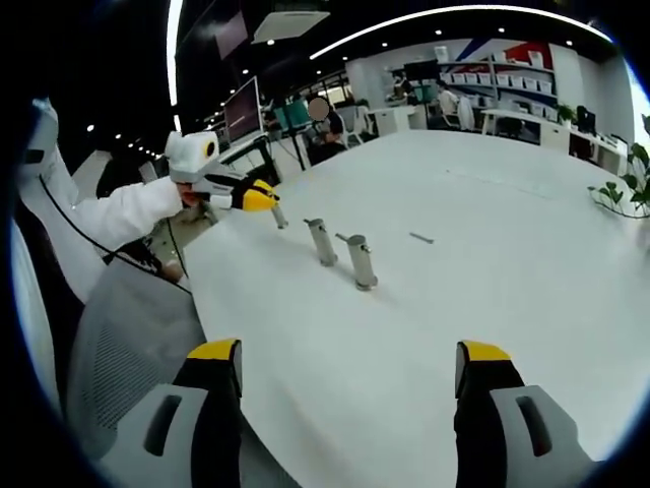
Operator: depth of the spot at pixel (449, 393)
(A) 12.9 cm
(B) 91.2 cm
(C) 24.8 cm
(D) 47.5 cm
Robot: A
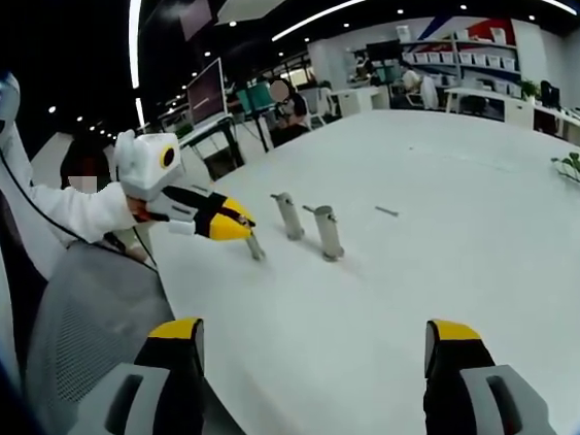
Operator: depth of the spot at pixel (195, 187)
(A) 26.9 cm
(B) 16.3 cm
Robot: A
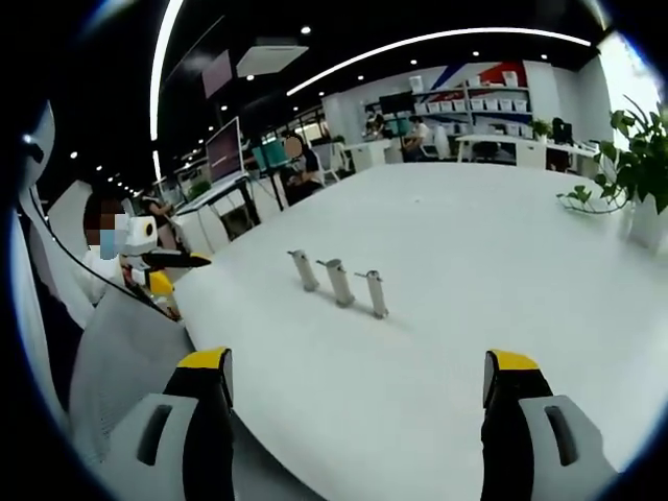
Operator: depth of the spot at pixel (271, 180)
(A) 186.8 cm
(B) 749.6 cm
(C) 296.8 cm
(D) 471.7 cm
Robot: A
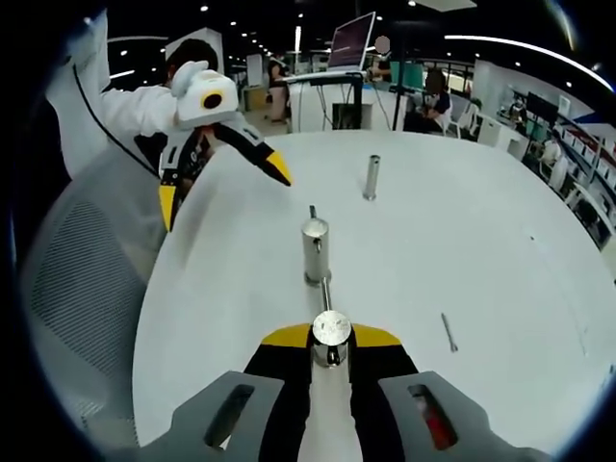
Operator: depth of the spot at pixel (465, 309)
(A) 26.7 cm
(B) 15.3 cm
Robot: B
